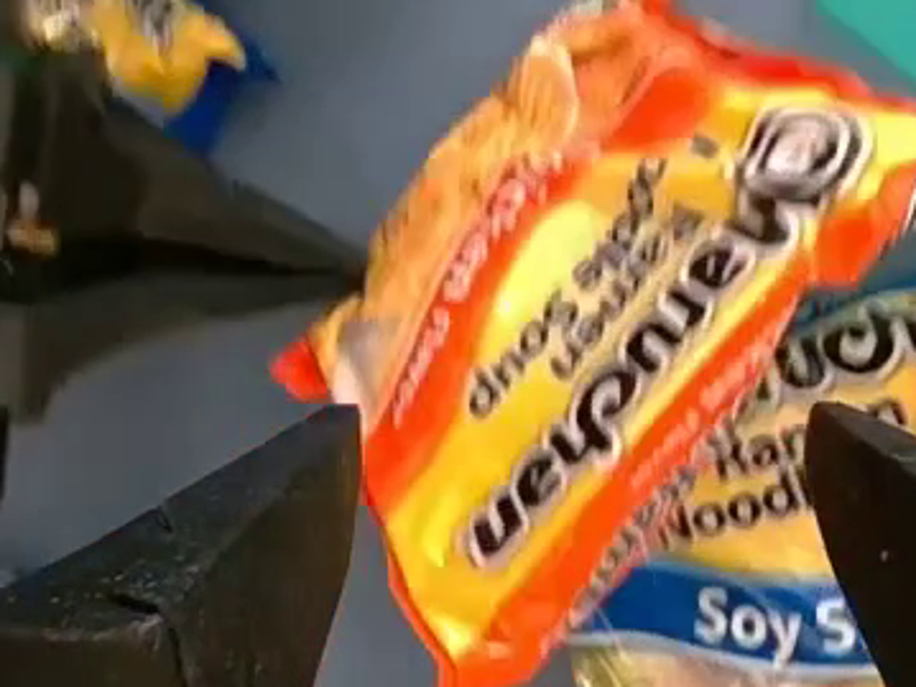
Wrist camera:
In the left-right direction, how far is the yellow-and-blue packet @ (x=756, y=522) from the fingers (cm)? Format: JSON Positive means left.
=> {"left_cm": -3.3}
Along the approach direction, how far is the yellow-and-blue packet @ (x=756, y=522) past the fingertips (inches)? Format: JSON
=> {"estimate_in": 1.6}
